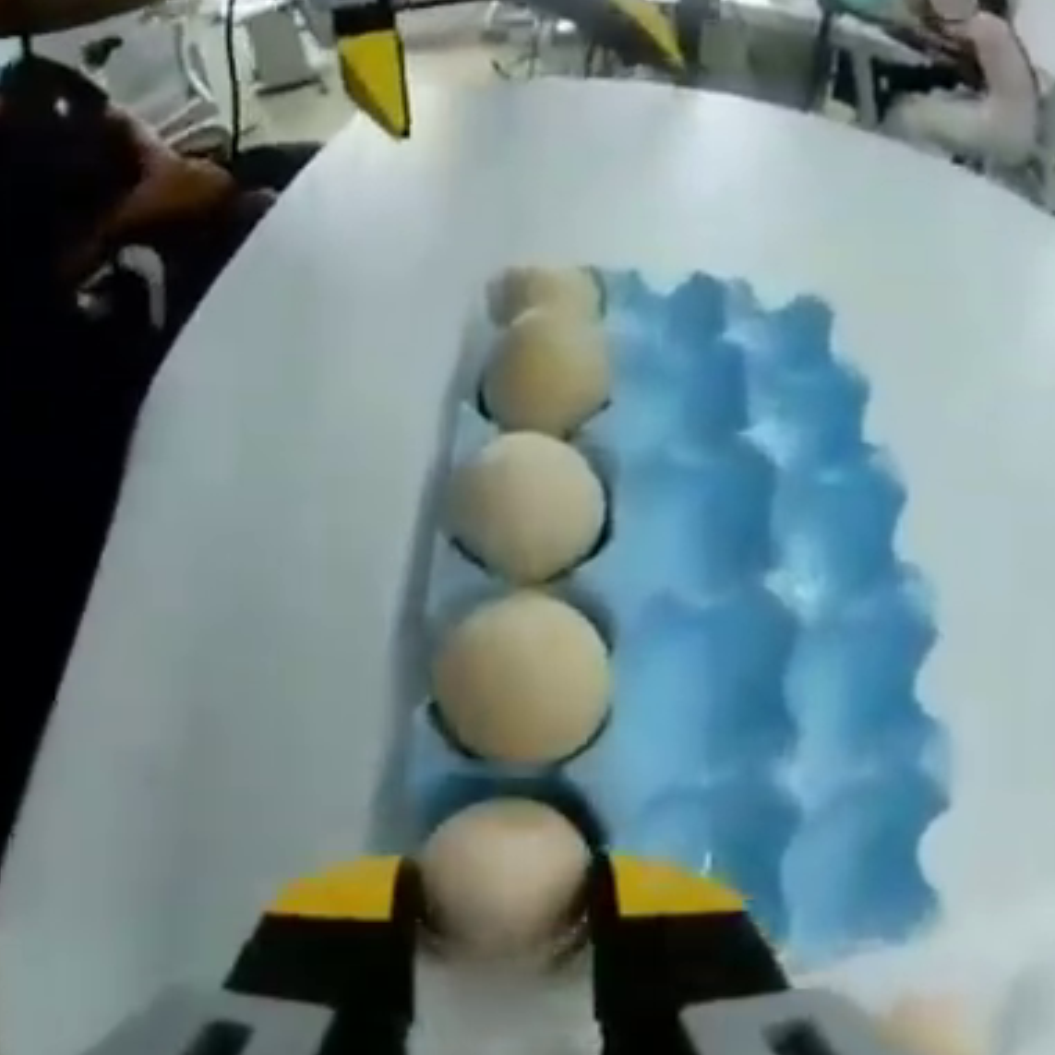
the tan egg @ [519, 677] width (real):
4 centimeters
